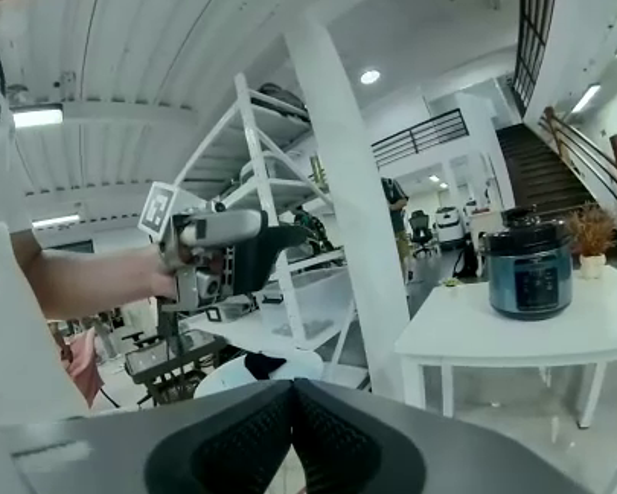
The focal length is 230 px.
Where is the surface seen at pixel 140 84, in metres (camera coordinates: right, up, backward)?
(-1.500, 1.536, -1.611)

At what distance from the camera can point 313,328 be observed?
1216mm

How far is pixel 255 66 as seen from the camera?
1.662m

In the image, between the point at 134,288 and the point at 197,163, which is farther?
the point at 197,163

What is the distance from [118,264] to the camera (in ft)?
0.822

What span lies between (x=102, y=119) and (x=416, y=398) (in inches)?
116.13

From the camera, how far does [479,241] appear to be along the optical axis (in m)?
2.544

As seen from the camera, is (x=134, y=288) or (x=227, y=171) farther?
(x=227, y=171)

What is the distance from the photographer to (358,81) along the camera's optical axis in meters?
5.762

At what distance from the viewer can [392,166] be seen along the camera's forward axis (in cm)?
673.5

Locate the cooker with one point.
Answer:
(527,270)

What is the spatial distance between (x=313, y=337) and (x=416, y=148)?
690.5 centimetres

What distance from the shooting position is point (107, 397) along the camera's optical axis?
1.575 meters

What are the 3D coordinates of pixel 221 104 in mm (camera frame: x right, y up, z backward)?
(-818, 1395, -1989)

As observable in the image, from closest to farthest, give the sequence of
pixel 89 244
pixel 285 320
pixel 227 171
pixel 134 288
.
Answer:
pixel 134 288
pixel 285 320
pixel 227 171
pixel 89 244

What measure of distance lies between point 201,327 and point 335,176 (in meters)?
1.648

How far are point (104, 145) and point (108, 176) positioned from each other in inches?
34.44

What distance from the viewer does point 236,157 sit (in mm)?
1603
